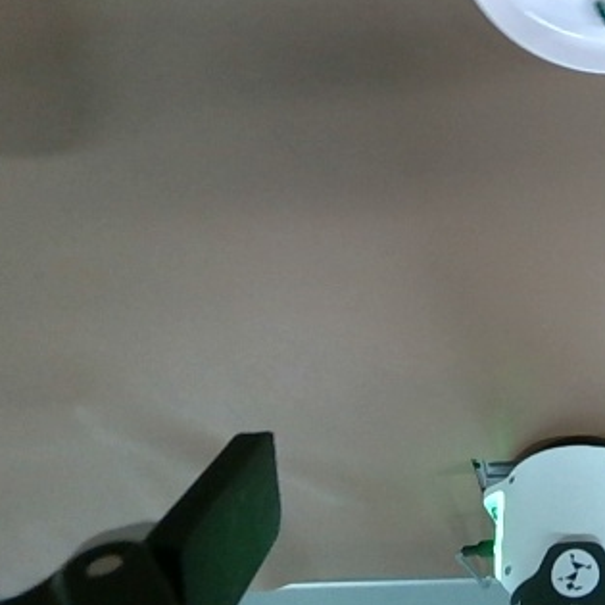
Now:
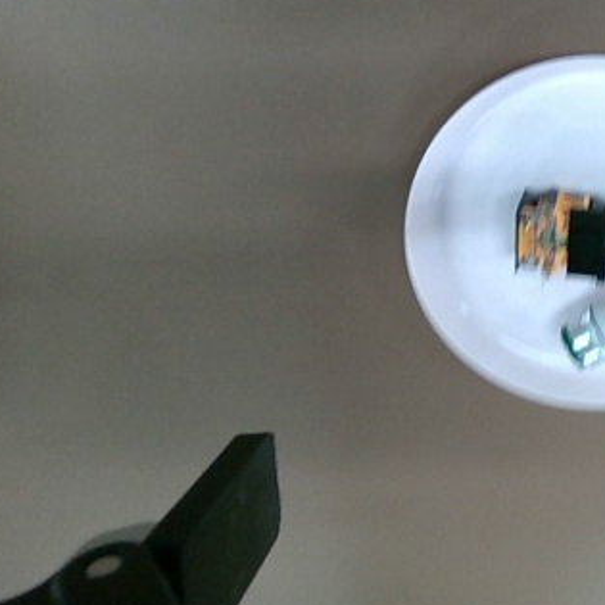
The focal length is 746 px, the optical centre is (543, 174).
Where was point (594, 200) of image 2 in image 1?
out of view
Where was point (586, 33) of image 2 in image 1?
out of view
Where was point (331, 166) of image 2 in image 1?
out of view
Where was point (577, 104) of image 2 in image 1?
out of view
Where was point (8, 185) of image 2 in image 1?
out of view
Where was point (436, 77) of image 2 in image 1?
out of view
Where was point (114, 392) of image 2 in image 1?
[209, 108]
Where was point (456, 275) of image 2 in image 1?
out of view
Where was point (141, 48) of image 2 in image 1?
out of view
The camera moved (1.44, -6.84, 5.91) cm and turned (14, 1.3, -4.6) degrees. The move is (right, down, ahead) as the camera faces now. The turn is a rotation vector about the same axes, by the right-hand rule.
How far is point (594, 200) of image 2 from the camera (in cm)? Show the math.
Match in image 1: out of view, so can't triangulate
Estimated depth ≈ 36.3 cm
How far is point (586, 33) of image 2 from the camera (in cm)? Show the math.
Match in image 1: out of view, so can't triangulate
Estimated depth ≈ 34.3 cm
